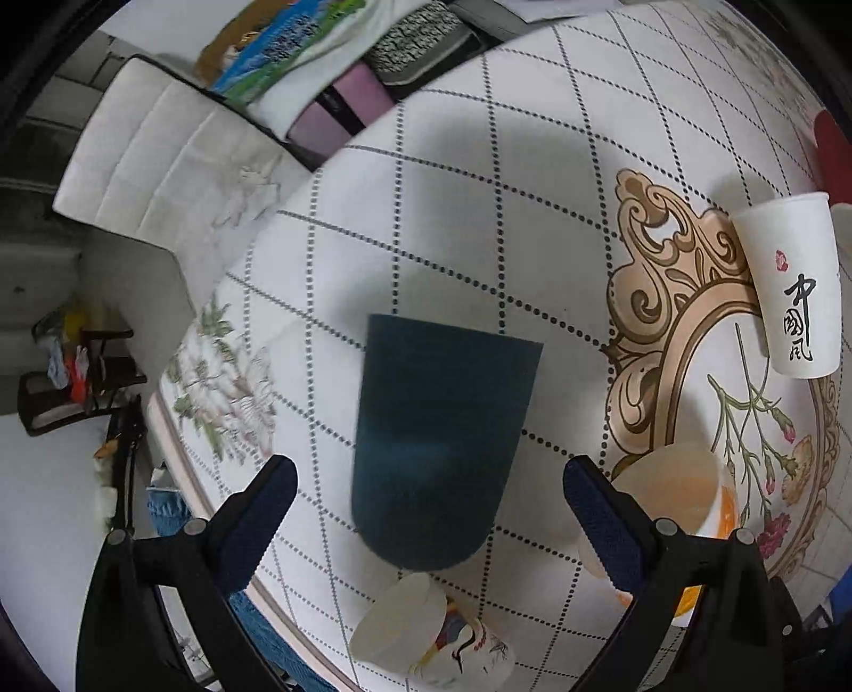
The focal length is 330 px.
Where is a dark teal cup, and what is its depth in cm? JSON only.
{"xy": [437, 442], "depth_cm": 11.5}
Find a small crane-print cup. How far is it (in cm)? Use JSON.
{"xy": [431, 633], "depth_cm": 12.9}
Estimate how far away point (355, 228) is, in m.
0.179
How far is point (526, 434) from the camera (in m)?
0.159
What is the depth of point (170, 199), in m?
0.531
